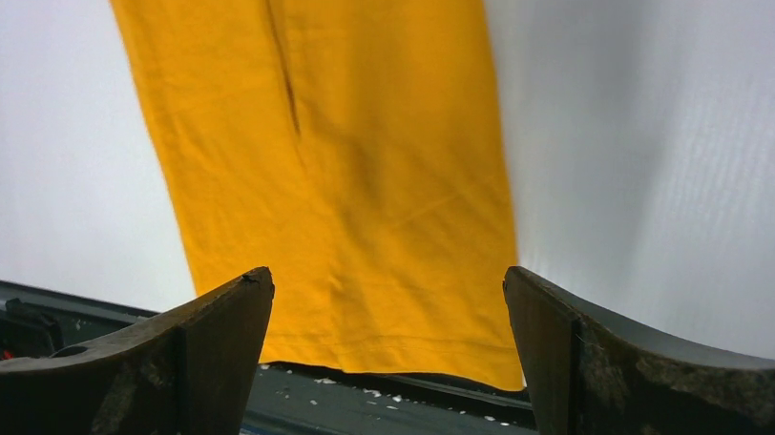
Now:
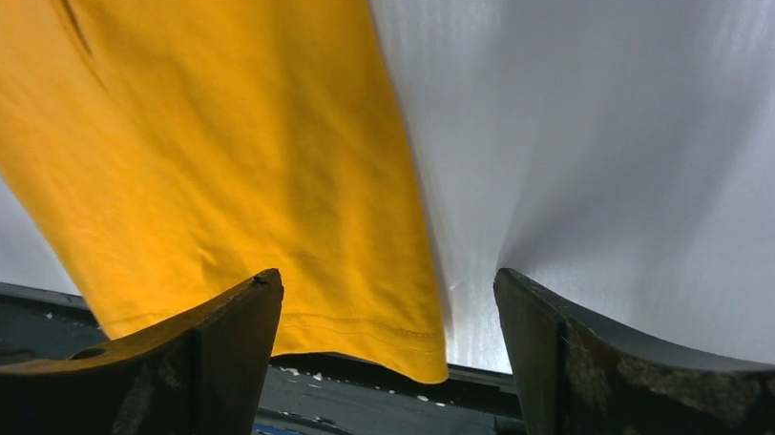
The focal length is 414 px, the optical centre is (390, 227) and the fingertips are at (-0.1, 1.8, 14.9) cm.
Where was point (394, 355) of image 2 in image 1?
[483, 368]
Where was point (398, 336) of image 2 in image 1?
[489, 351]
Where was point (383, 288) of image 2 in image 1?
[480, 314]
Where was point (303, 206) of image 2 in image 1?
[424, 249]
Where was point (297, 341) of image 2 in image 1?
[394, 359]
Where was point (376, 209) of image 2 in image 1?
[483, 253]
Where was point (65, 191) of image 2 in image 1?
[220, 225]
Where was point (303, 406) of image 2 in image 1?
[376, 429]
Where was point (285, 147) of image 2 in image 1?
[421, 205]
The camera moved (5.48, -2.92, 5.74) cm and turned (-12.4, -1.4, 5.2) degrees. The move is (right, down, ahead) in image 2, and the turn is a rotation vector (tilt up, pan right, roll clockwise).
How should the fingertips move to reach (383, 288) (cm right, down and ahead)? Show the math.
In image 1: (480, 314)
Lens distortion: small
With the camera's turn undone = (480, 314) rotated by (12.4, 1.4, -5.2) degrees = (492, 215)
Disparity in x = 492 - 383 = 109 px
Pixels from centre = 492 - 390 = 102 px
Depth = (focal length · move right - pixels from centre · move ahead) / disparity = (414 · 5.48 - 102 · 5.74) / 109 = (2268.72 - 585.48) / 109 = 1683.24 / 109 = 15.4 cm
Right of the camera = (x - centre x) · depth / focal length = (383 - 390) · 15.4 / 414 = -0.3 cm
Down from the camera = (y - centre y) · depth / focal length = (288 - 227) · 15.4 / 414 = 2.3 cm
From the fingertips = (right, down, depth) - fingertips = (-0.3, 2.3, 15.4) - (-0.1, 1.8, 14.9) = (-0.2, 0.5, 0.5) cm
If I closed now, would that point be between the fingertips? yes
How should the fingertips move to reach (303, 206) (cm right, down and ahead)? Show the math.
In image 1: (424, 249)
Lens distortion: small
With the camera's turn undone = (424, 249) rotated by (12.4, 1.4, -5.2) degrees = (433, 155)
Disparity in x = 433 - 303 = 130 px
Pixels from centre = 433 - 390 = 43 px
Depth = (focal length · move right - pixels from centre · move ahead) / disparity = (414 · 5.48 - 43 · 5.74) / 130 = (2268.72 - 246.82) / 130 = 2021.9 / 130 = 15.6 cm
Right of the camera = (x - centre x) · depth / focal length = (303 - 390) · 15.6 / 414 = -3.3 cm
Down from the camera = (y - centre y) · depth / focal length = (206 - 227) · 15.6 / 414 = -0.8 cm
From the fingertips = (right, down, depth) - fingertips = (-3.3, -0.8, 15.6) - (-0.1, 1.8, 14.9) = (-3.2, -2.6, 0.7) cm
If I closed now, would that point be between the fingertips? no
